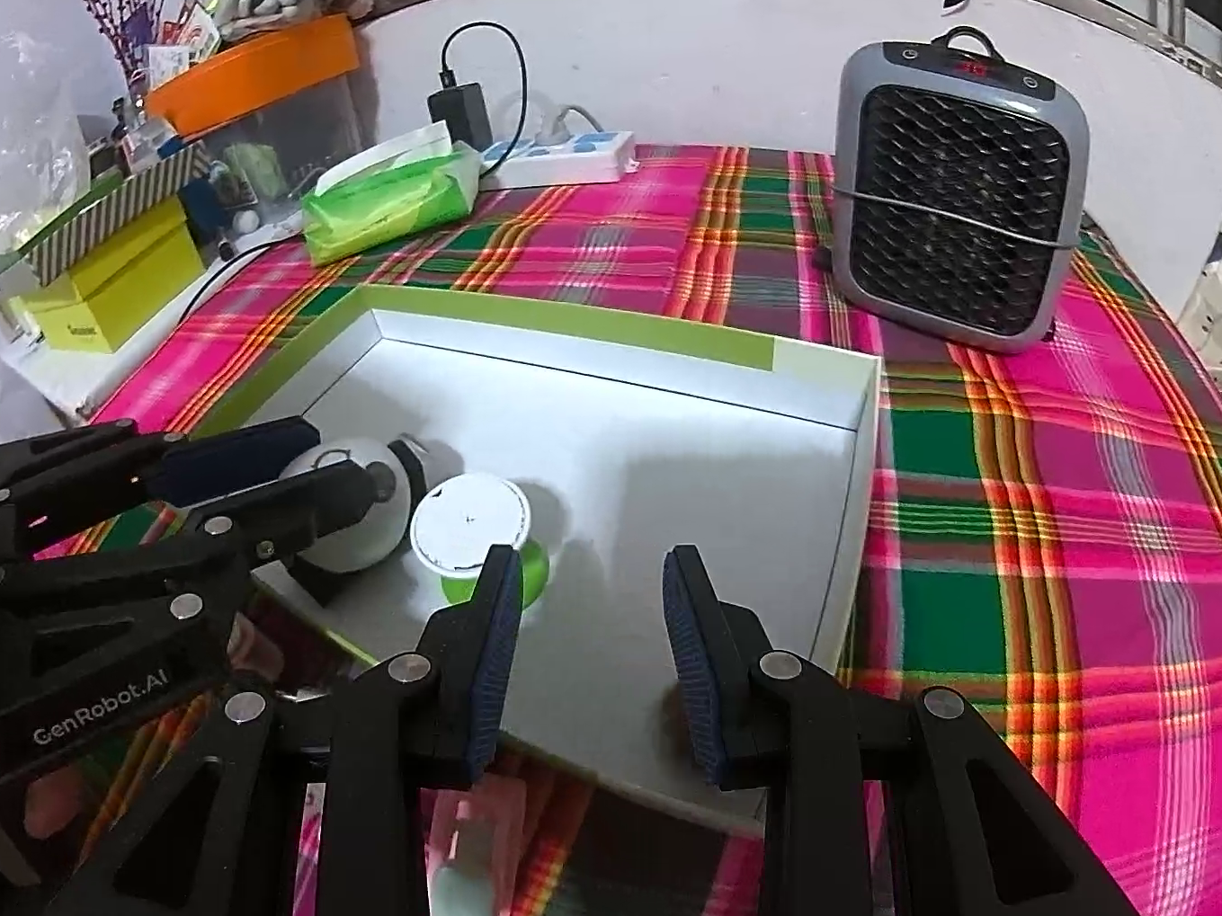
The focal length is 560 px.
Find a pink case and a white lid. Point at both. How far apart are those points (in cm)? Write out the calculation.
Pink case: pixel (470, 854), depth ≈ 9.2 cm
White lid: pixel (470, 526), depth ≈ 14.4 cm
Difference across the image ≈ 6.7 cm
Depth difference = 14.4 - 9.2 = 5.2 cm
Total distance = √(difference across the image² + depth difference²) = √(6.7² + 5.2²) = 8.5 cm
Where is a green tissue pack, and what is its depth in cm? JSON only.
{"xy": [389, 198], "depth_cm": 37.1}
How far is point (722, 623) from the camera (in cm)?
9.2
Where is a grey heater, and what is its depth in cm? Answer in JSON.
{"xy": [960, 216], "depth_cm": 17.8}
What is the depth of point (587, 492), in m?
0.189
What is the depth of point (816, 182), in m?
0.384
